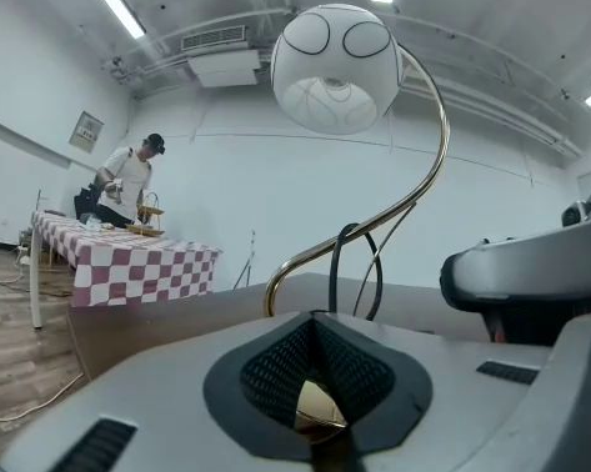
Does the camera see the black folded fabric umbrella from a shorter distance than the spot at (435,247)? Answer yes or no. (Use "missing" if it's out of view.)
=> missing
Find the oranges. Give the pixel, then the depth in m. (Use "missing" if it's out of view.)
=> missing
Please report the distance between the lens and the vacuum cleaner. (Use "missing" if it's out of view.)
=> missing
